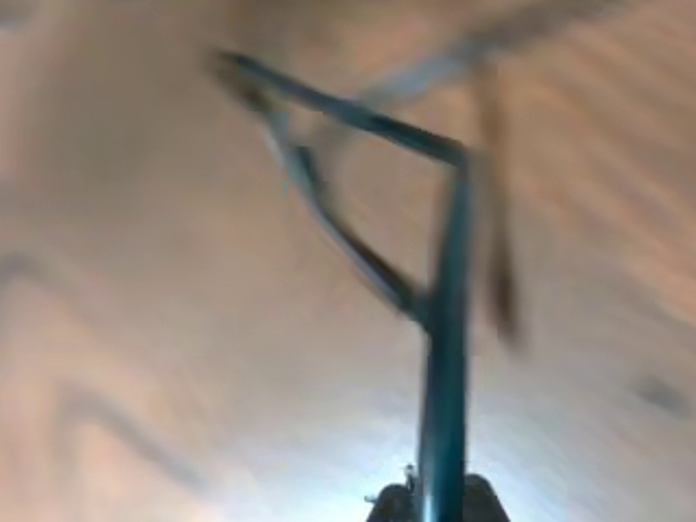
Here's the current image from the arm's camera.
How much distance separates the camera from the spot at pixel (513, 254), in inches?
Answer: 10.4in.
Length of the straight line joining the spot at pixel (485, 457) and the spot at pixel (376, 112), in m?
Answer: 0.159m.
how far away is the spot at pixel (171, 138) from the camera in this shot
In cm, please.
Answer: 38.8cm.
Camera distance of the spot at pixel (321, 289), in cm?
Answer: 30.7cm.
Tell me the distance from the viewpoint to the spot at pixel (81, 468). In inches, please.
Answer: 13.8in.
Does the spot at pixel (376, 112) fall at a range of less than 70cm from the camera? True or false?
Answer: True.
